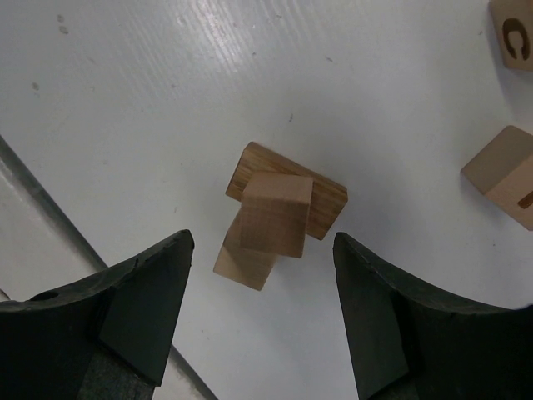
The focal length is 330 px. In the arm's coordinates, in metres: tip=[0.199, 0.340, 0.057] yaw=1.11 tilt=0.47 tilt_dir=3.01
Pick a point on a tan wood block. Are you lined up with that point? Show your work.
Tan wood block: pixel (248, 267)
Where the gripper would land: (262, 237)
Gap right in the image ≈ -0.011 m
Gap up in the image ≈ -0.029 m
Image right, in the arm's axes = (cos(yaw), sin(yaw)) = (cos(1.11), sin(1.11)) = (0.445, 0.896)
Image up, in the arm's axes = (-sin(yaw), cos(yaw)) = (-0.896, 0.445)
Move = gap right * image right + gap up * image up = -0.011 * (0.445, 0.896) + (-0.029) * (-0.896, 0.445) = (0.021, -0.023) m
Target = tip + move = (0.199, 0.340) + (0.021, -0.023) = (0.220, 0.317) m
Distance to move = sqrt(0.021^2 + (-0.023)^2) = 0.031 m
Lined up (within 0.02 m)? 0.031 >= 0.02, so no
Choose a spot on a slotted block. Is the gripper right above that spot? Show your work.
Slotted block: pixel (511, 14)
Where the gripper would land: (262, 237)
Gap right in the image ≈ 0.092 m
Gap up in the image ≈ 0.091 m
Image right, in the arm's axes = (cos(yaw), sin(yaw)) = (cos(1.11), sin(1.11)) = (0.445, 0.896)
Image up, in the arm's axes = (-sin(yaw), cos(yaw)) = (-0.896, 0.445)
Move = gap right * image right + gap up * image up = 0.092 * (0.445, 0.896) + 0.091 * (-0.896, 0.445) = (-0.041, 0.123) m
Target = tip + move = (0.199, 0.340) + (-0.041, 0.123) = (0.158, 0.463) m
Distance to move = sqrt((-0.041)^2 + 0.123^2) = 0.130 m
Lined up (within 0.02 m)? 0.130 >= 0.02, so no
